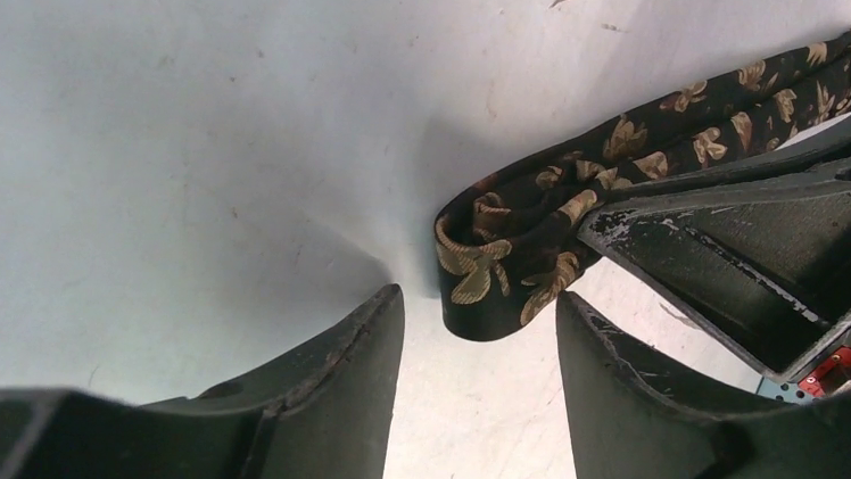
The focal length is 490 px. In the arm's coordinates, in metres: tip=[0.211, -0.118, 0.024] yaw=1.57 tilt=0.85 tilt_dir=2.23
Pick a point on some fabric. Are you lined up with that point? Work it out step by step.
Fabric: pixel (513, 258)
Going straight down, the gripper lands at: (474, 301)
Gap right in the picture: about 0.007 m
Gap up in the picture: about 0.016 m
Picture right, in the arm's axes = (cos(yaw), sin(yaw)) = (cos(1.57), sin(1.57)) = (0.001, 1.000)
Picture up, in the arm's axes = (-sin(yaw), cos(yaw)) = (-1.000, 0.001)
Move = gap right * picture right + gap up * picture up = 0.007 * (0.001, 1.000) + 0.016 * (-1.000, 0.001) = (-0.016, 0.007) m
Goal = tip + move = (0.211, -0.118) + (-0.016, 0.007) = (0.195, -0.111) m
Length of the move = sqrt((-0.016)^2 + 0.007^2) = 0.017 m
Lined up (within 0.02 m)? 0.017 < 0.02, so yes
